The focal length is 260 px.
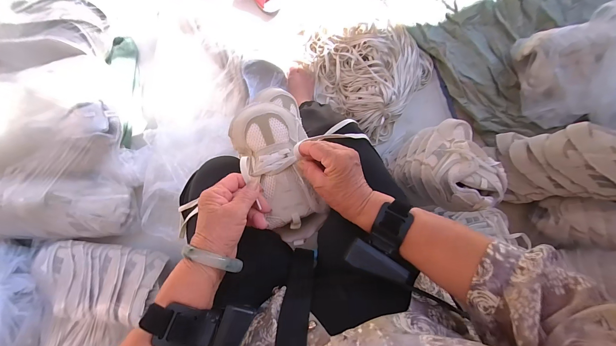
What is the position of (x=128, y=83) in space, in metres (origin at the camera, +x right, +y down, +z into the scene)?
(-0.552, -0.274, 0.809)

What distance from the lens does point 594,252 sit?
2.249 ft

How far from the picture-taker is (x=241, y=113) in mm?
373

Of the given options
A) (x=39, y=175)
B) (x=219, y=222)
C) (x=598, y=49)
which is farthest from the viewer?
(x=598, y=49)

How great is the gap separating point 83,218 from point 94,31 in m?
0.527

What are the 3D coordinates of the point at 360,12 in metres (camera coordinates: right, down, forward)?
(0.173, -0.525, 0.863)

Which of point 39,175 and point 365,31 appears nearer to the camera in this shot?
point 39,175

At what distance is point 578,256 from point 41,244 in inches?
54.45

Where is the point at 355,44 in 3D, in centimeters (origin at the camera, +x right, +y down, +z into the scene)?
(14.0, -38.0, 77.7)

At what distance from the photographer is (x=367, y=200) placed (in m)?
0.315

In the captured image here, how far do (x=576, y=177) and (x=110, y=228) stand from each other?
1.153 m

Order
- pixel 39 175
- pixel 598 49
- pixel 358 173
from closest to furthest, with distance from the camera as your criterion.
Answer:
pixel 358 173
pixel 39 175
pixel 598 49

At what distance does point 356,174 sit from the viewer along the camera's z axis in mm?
320

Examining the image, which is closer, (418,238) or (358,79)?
(418,238)

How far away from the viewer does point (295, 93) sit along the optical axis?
30.44 inches

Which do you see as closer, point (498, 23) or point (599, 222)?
point (599, 222)

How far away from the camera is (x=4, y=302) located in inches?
22.97

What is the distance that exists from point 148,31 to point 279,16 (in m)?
0.437

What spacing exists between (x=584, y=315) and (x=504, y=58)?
0.931 meters

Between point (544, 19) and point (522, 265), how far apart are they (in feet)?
3.362

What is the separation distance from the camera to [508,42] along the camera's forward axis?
0.878 m

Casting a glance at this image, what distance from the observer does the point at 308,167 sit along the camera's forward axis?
1.143 ft

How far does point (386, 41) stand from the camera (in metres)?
0.770
